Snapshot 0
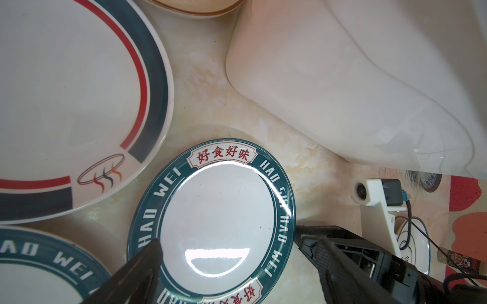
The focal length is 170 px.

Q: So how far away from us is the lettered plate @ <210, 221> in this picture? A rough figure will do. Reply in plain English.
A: The camera is 184 mm from the lettered plate @ <210, 221>.
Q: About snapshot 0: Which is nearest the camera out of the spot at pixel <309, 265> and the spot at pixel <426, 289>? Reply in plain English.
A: Closer: the spot at pixel <426, 289>
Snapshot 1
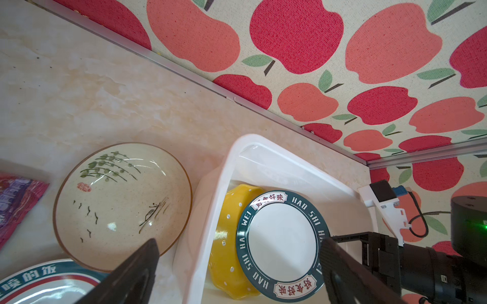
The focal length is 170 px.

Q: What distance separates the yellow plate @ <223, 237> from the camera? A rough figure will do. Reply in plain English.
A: 296 mm.
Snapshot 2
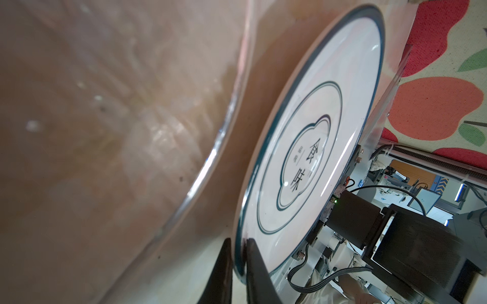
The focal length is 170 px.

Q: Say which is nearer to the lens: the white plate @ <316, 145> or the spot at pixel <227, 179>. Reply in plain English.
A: The spot at pixel <227, 179> is in front.
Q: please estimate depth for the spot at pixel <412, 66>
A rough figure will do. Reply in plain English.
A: Estimated at 341 mm.
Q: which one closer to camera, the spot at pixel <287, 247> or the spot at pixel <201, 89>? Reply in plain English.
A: The spot at pixel <201, 89>, by the look of it.
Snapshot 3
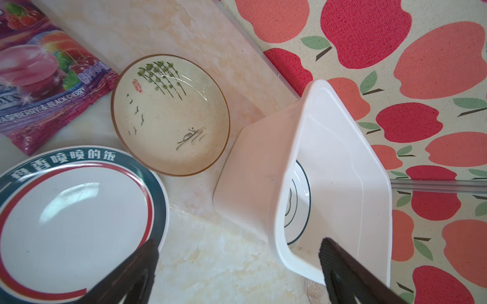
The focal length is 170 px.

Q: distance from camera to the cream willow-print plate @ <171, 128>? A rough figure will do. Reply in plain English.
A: Somewhere near 277 mm.
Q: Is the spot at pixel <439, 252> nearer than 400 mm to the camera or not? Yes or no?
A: No.
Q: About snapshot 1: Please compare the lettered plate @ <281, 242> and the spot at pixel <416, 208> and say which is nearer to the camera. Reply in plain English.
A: It looks like the lettered plate @ <281, 242> is nearer.
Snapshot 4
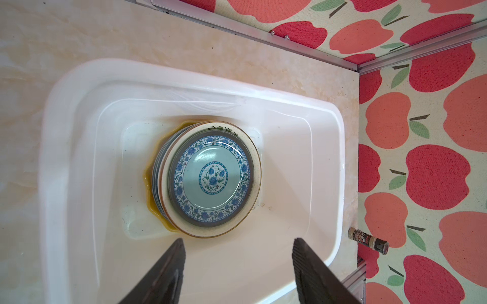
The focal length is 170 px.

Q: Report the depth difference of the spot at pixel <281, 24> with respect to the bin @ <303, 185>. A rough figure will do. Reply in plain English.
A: Roughly 96 mm.
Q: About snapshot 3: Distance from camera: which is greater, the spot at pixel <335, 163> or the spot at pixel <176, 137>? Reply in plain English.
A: I think the spot at pixel <335, 163>.
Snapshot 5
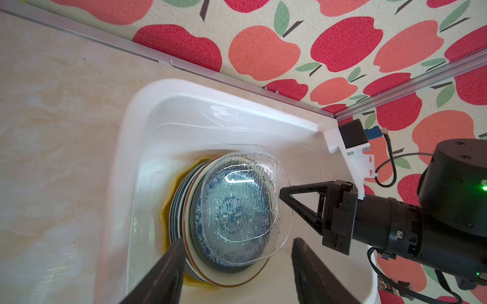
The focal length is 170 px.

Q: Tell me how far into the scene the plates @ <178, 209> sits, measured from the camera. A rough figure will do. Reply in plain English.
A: I'd say 230 mm.
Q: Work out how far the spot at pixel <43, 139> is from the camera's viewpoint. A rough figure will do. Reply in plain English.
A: 207 mm from the camera.
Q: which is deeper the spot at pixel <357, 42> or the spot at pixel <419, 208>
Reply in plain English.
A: It's the spot at pixel <357, 42>.
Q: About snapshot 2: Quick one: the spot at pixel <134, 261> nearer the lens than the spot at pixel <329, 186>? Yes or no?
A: Yes.
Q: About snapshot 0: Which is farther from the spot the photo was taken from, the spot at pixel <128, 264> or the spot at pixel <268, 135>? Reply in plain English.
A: Farther: the spot at pixel <268, 135>
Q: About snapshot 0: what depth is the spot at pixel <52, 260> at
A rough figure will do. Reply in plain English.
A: 122 mm.
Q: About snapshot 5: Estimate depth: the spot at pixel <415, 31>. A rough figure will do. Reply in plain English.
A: About 403 mm.
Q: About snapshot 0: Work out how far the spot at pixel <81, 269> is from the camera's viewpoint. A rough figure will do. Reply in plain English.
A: About 127 mm from the camera.
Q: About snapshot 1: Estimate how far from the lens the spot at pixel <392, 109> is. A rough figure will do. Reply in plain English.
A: About 489 mm from the camera.
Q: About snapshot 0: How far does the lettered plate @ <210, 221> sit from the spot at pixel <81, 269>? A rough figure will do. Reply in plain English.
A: About 104 mm.
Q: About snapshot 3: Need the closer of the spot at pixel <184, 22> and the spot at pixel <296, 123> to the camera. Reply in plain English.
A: The spot at pixel <296, 123> is closer.
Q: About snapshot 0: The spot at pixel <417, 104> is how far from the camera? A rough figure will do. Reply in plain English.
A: Roughly 123 mm from the viewpoint.
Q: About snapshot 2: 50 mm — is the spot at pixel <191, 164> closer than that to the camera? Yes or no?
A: No.
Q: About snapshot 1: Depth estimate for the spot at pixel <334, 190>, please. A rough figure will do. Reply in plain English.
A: I'd estimate 303 mm.
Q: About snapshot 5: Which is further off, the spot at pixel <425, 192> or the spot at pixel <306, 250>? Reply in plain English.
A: Looks like the spot at pixel <425, 192>.
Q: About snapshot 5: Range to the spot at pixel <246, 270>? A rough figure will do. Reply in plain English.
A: The depth is 250 mm.
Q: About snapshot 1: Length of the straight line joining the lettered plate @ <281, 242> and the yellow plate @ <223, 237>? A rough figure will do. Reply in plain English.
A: I'd say 100 mm.
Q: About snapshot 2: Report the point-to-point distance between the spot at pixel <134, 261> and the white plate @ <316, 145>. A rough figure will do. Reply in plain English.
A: About 123 mm apart.
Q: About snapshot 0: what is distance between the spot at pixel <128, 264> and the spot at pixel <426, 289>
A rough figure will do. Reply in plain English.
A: approx 290 mm
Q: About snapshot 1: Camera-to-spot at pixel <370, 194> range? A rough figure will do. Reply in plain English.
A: I'd say 279 mm.
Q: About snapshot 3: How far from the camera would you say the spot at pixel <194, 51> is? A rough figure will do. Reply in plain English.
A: Maybe 324 mm.
